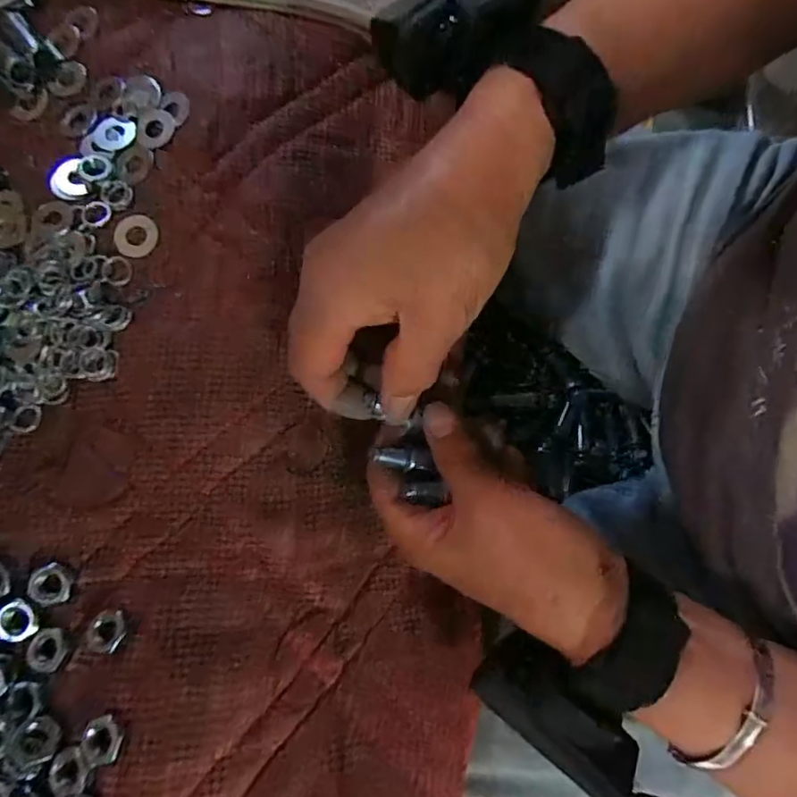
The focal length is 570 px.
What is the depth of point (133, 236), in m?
0.279
